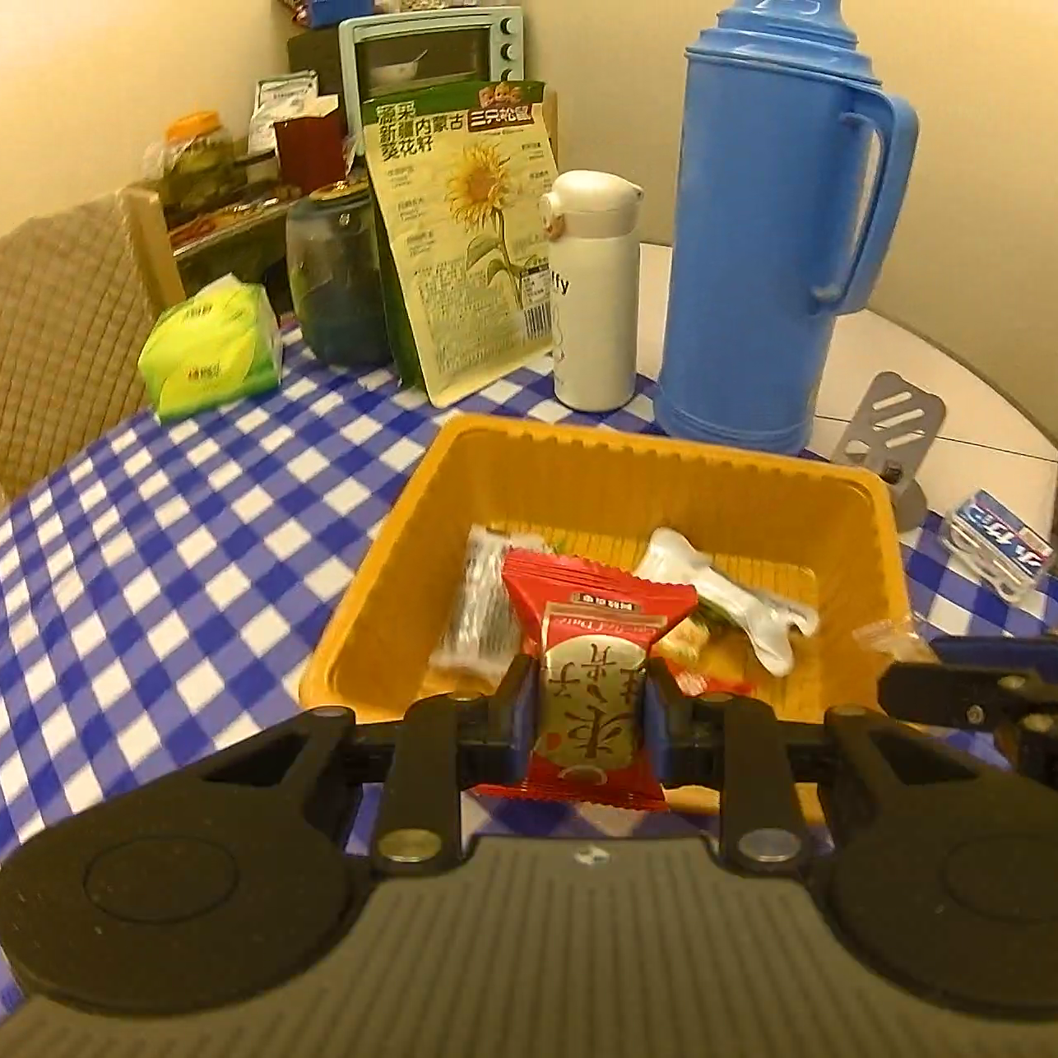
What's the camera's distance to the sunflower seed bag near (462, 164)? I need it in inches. I'd estimate 17.8 in.
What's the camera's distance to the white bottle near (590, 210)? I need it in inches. I'd estimate 15.0 in.
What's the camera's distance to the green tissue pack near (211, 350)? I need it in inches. I'd estimate 18.6 in.
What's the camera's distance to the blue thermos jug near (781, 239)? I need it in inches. I'd estimate 13.3 in.
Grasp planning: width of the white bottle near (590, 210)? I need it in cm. About 6.4 cm, judging by the image.
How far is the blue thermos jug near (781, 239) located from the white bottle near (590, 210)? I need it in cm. Just about 13.2 cm.
